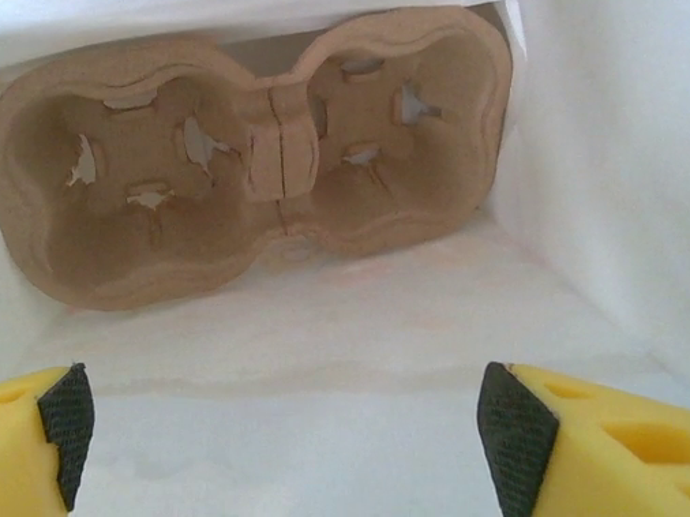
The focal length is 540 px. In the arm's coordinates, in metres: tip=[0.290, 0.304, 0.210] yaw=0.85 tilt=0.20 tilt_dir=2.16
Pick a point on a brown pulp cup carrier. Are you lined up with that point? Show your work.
Brown pulp cup carrier: at (257, 169)
Going straight down, the gripper lands at: (265, 193)
Gap right in the picture ≈ -0.004 m
Gap up in the picture ≈ 0.010 m
Picture right, in the arm's axes = (cos(yaw), sin(yaw)) = (cos(0.85), sin(0.85)) = (0.660, 0.751)
Picture up, in the arm's axes = (-sin(yaw), cos(yaw)) = (-0.751, 0.660)
Move = gap right × picture right + gap up × picture up = -0.004 × (0.660, 0.751) + 0.010 × (-0.751, 0.660) = (-0.010, 0.004) m
Goal = tip + move = (0.290, 0.304) + (-0.010, 0.004) = (0.280, 0.308) m
Distance to move = √((-0.010)² + 0.004²) = 0.011 m
Lined up (within 0.02 m)? 0.011 < 0.02, so yes
